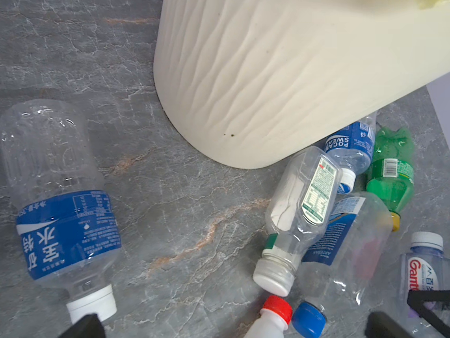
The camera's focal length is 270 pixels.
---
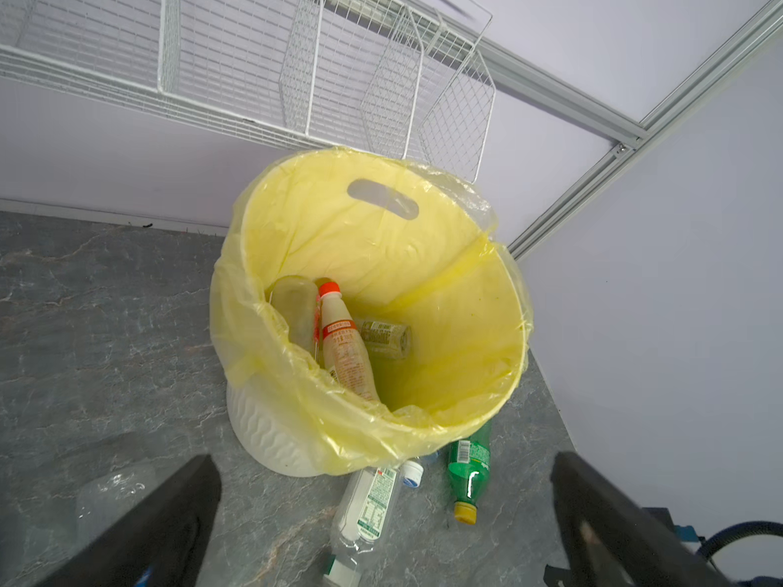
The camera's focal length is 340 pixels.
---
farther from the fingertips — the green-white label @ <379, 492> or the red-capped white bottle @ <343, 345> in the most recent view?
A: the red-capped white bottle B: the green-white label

B

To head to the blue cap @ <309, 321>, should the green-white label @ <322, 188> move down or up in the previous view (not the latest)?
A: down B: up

A

